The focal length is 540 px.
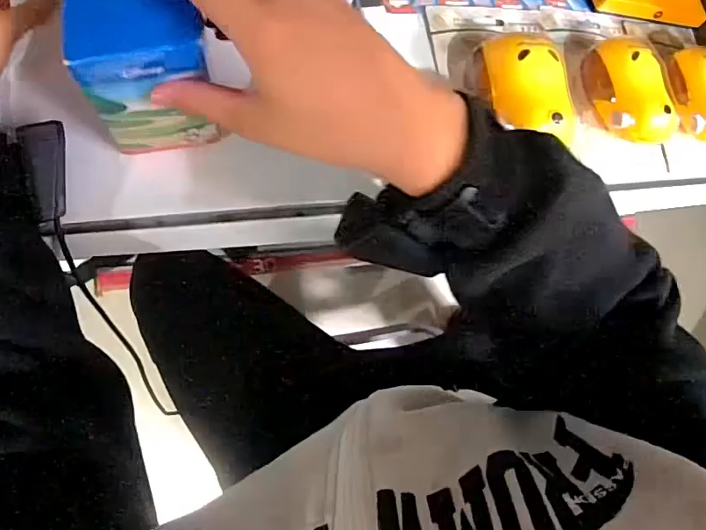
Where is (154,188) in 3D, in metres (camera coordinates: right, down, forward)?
(-0.143, -0.056, 0.371)

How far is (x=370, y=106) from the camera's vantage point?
0.23m

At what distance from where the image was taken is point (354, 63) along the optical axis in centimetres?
22.6

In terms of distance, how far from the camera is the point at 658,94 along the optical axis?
1.263 ft

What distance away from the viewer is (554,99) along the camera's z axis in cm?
36.9

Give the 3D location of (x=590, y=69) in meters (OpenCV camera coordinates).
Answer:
(0.219, -0.162, 0.424)

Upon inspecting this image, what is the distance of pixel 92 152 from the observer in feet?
1.16

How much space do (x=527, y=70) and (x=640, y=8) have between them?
0.739 feet

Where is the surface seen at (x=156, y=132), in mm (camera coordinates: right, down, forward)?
(-127, -87, 329)

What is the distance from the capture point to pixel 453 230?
0.898 feet

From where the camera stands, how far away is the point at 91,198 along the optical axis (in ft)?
1.16

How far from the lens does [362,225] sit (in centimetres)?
29.3

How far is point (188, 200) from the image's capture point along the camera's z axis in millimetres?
379
